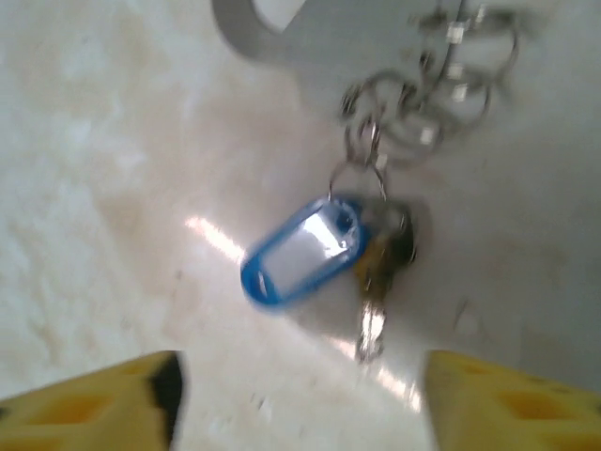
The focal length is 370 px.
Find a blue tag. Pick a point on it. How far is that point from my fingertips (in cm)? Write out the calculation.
Where the fingertips would meet: pixel (303, 369), depth ≈ 9.3 cm
Blue tag: pixel (322, 240), depth ≈ 11.0 cm
Forward = object depth − fingertip depth = 11.0 − 9.3 = 1.7 cm
Right of the fingertips ≈ 0.6 cm
Down from the fingertips ≈ -3.2 cm
Total distance = √(forward² + right² + down²) = √(1.7² + 0.6² + (-3.2)²) = 3.7 cm
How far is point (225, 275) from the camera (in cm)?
13.1
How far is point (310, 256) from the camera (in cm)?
11.5
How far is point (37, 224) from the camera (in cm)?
16.2
